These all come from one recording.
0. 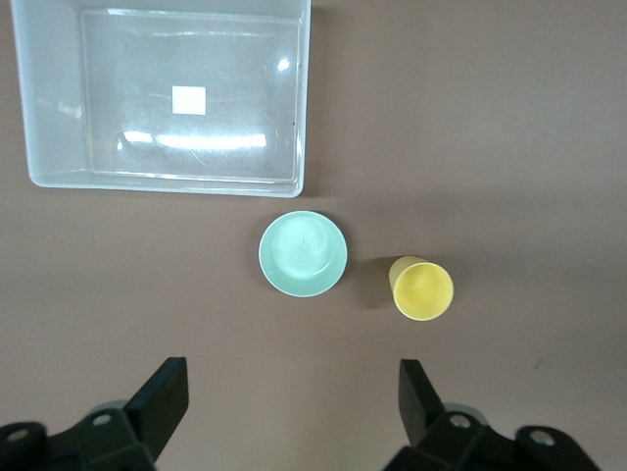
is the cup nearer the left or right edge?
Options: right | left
right
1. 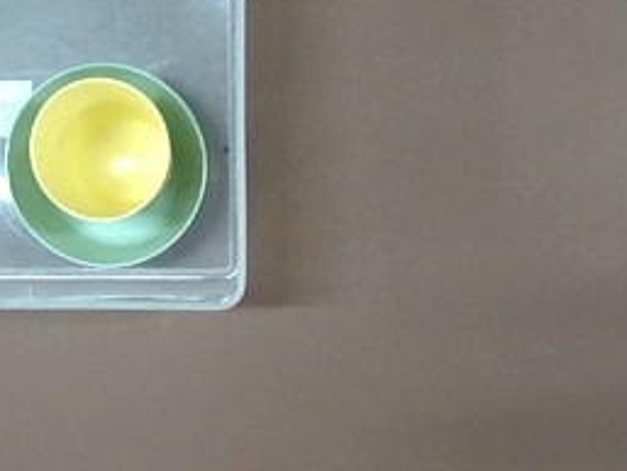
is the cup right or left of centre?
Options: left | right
left
